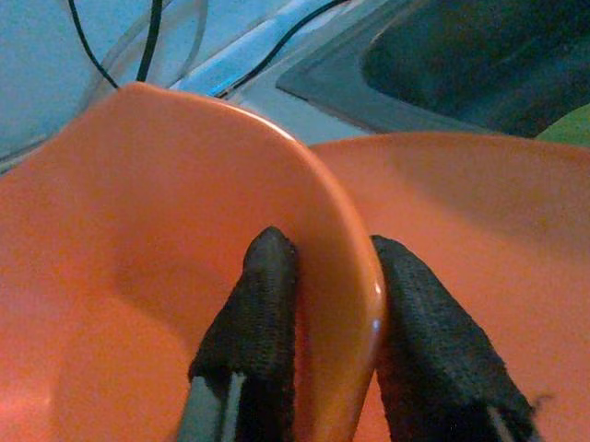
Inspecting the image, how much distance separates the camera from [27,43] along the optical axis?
0.985 feet

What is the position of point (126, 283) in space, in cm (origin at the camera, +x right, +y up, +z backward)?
(-7.6, -2.7, -16.3)

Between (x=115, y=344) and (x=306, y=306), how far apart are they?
0.106m

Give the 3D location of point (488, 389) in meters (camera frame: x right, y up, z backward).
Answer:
(0.028, -0.025, -0.055)

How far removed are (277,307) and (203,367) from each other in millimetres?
16

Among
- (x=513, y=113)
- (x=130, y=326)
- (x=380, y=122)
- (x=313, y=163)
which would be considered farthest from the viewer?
(x=513, y=113)

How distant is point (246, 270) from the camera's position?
0.258 feet

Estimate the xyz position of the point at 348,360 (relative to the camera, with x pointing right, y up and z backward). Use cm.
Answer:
(0.9, -2.7, -7.2)

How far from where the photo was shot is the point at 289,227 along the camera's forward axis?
0.100m

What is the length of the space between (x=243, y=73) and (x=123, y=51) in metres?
0.116

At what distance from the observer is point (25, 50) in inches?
11.88

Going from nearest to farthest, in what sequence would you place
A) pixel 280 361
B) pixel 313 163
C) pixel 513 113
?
1. pixel 280 361
2. pixel 313 163
3. pixel 513 113

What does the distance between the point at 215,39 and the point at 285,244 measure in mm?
355

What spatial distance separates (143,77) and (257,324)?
0.298 m

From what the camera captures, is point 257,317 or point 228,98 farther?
point 228,98

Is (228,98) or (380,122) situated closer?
(380,122)

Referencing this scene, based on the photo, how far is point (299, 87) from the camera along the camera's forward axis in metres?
0.328

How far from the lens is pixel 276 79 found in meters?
0.361

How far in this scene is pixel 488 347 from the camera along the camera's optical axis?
2.44 inches

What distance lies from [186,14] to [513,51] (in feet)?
1.150

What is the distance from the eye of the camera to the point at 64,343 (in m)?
0.161

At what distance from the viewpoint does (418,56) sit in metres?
0.363
